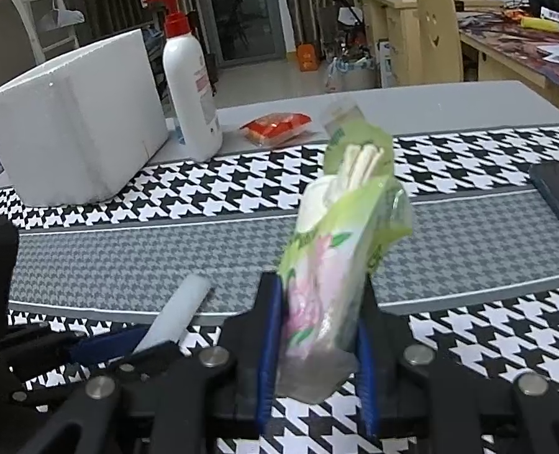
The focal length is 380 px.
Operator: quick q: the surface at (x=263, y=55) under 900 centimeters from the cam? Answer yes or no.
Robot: Yes.
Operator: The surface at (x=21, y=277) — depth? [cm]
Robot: I'd say 31.9 centimeters.
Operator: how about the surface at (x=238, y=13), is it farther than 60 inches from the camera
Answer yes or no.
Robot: Yes.
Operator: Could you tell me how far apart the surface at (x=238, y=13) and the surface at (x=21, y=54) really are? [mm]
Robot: Estimated: 2216 millimeters.
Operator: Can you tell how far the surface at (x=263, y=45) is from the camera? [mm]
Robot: Roughly 3677 millimeters.
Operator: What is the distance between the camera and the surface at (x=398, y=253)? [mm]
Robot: The surface at (x=398, y=253) sits about 264 millimeters away.
